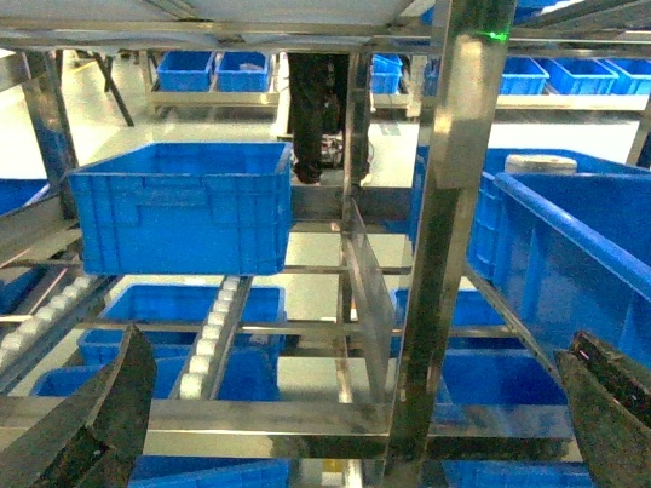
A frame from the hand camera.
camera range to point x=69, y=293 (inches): 28
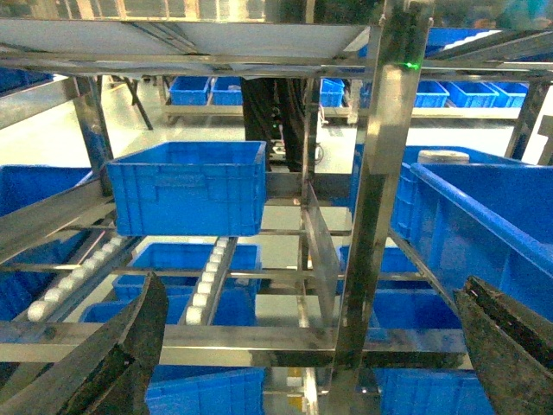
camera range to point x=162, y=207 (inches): 29
